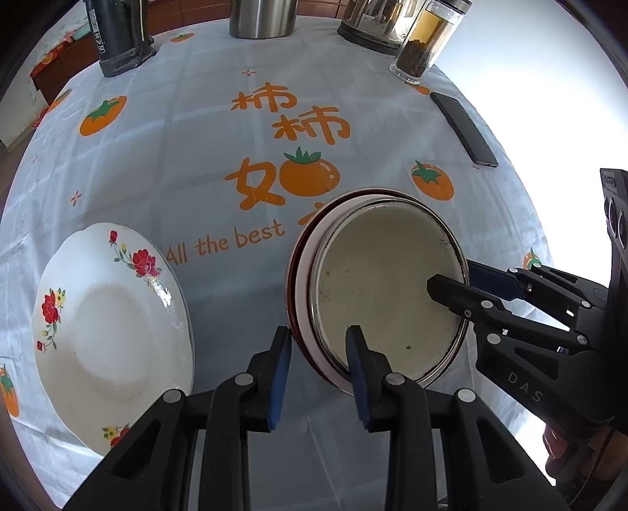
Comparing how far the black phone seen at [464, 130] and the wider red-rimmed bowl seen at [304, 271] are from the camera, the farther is the black phone.
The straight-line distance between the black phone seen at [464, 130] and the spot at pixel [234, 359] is 44.2cm.
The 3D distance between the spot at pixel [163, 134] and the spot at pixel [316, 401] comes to 30.7cm.
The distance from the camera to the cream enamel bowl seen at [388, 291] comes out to 15.7cm.
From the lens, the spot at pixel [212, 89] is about 22.5cm away.
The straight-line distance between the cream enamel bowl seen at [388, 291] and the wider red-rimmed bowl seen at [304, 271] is 7.2cm.
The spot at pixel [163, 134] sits 19.8cm from the camera.
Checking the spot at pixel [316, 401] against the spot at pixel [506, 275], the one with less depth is the spot at pixel [506, 275].
